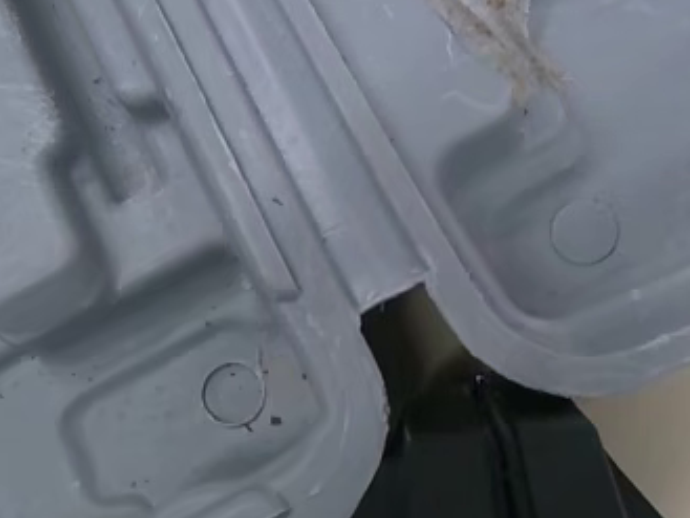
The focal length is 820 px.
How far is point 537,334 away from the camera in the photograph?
0.082m

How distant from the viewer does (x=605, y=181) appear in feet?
0.309

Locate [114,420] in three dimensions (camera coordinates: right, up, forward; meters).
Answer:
(-0.028, -0.020, 0.100)

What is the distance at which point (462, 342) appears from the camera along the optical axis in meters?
0.088

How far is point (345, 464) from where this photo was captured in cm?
7.9

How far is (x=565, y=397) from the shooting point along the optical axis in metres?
0.081

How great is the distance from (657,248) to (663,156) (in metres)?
0.012

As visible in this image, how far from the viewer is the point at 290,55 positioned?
0.310 ft

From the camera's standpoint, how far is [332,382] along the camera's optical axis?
3.22 inches

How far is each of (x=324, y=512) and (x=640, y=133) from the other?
0.056 metres

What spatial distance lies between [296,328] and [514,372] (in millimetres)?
23

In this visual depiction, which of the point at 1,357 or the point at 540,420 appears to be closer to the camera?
the point at 540,420

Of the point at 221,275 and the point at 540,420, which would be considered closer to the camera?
the point at 540,420

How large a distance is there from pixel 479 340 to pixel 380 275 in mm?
12

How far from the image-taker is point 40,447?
0.101m

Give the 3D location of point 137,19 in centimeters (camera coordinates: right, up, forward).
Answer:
(-2.4, 2.8, 10.2)

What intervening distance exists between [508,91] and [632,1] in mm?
22

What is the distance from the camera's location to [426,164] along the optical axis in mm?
91

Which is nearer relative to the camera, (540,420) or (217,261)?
(540,420)

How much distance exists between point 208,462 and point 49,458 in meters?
0.021

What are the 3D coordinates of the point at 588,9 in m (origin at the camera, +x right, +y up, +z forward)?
(0.030, 0.030, 0.101)
